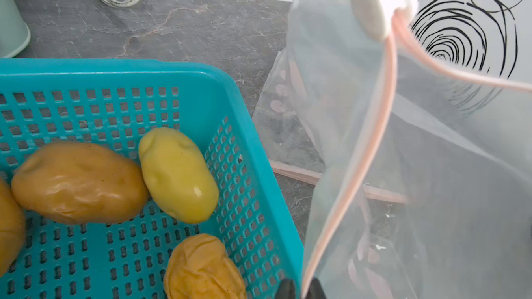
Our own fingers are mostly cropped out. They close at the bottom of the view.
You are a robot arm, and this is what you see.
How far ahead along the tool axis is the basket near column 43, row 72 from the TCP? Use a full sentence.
The axial distance from the jaws to the basket near column 43, row 72 is 13.1cm.
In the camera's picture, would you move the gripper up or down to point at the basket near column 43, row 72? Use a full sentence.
Judging by the wrist camera, the tool tip reaches alignment with the basket near column 43, row 72 by moving up.
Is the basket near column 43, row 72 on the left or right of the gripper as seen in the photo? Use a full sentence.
From the hand's current position, the basket near column 43, row 72 is to the left.
